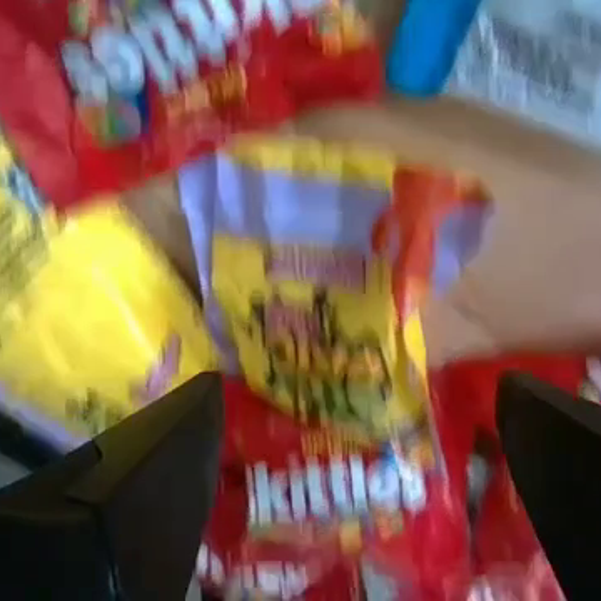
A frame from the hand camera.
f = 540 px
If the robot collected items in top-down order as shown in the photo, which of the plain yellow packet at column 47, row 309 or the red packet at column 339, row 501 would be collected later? the red packet
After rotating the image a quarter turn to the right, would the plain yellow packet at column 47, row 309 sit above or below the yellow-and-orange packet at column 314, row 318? above
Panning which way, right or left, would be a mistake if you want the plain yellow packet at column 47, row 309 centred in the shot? right
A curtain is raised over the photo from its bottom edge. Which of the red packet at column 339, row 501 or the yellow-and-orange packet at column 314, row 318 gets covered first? the red packet
